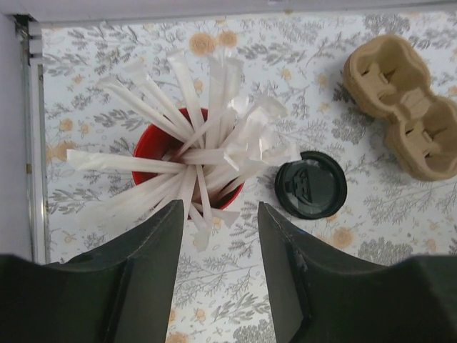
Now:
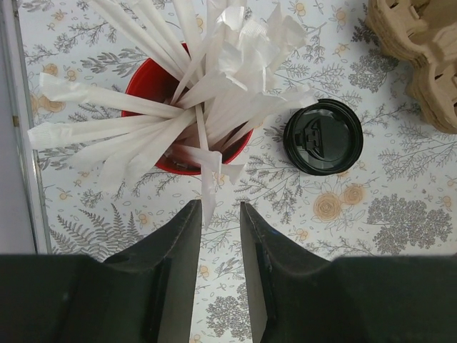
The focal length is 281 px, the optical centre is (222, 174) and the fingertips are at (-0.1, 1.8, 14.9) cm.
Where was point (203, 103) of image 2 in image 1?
[204, 165]
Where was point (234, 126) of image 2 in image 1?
[230, 178]
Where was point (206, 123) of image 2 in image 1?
[205, 178]
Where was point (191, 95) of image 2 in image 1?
[193, 156]
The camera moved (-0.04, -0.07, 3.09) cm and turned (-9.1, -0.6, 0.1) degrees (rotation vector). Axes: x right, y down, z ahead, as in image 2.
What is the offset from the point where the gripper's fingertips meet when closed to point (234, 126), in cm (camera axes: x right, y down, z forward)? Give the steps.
Match in image 1: (230, 178)
Lens distortion: small
With the camera's turn undone = (230, 178) rotated by (9.1, 0.6, -0.1) degrees = (233, 133)
Shift in y = 133 − 126 = 7 px, too small to triangulate
Depth by eye ≈ 18.9 cm
Right of the camera = (x − centre x) × depth / focal length = (234 − 222) × 18.9 / 281 = 0.8 cm
Down from the camera = (y − centre y) × depth / focal length = (126 − 174) × 18.9 / 281 = -3.2 cm
From the fingertips = (right, down, depth) − fingertips = (0.8, -3.2, 18.9) − (-0.1, 1.8, 14.9) = (0.9, -5.0, 4.0) cm
Would the fingertips close on that exact spot? no
